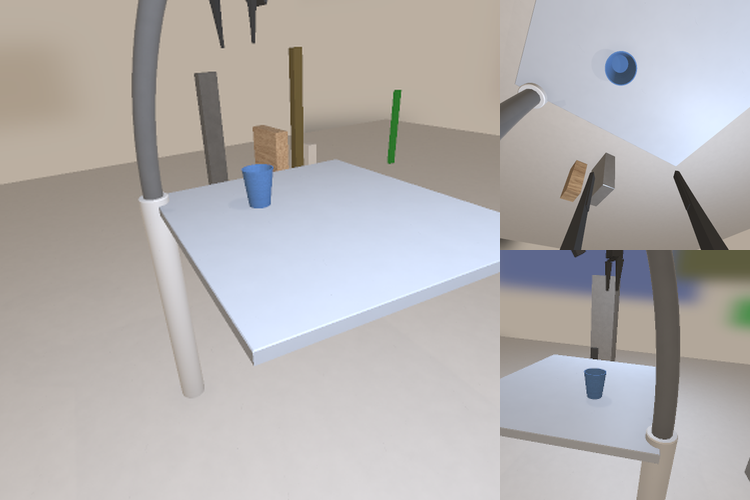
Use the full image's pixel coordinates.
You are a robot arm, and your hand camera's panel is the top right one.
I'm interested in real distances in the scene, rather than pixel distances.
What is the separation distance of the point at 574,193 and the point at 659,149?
123.8cm

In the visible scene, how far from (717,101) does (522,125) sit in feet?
5.688

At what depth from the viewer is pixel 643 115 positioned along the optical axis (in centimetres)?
54.1

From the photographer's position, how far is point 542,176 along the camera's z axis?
1.878 metres

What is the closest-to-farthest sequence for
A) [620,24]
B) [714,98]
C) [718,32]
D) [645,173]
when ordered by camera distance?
[620,24], [718,32], [714,98], [645,173]

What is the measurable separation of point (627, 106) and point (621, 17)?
26.9 centimetres

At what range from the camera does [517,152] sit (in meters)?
1.621

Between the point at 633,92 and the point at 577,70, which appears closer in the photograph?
the point at 577,70

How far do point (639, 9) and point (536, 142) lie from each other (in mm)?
1699

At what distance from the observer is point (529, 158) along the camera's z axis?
167.7cm

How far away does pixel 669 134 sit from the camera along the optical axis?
59.9 cm

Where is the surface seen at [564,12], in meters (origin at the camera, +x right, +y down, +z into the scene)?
(-0.164, -0.308, 0.359)

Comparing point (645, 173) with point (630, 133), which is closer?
point (630, 133)

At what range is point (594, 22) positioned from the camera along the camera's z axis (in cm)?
37.5

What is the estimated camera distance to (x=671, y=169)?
75.81 inches

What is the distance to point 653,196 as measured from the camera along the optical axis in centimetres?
227.9

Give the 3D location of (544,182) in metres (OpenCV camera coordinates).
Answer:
(-1.190, 0.859, 1.947)
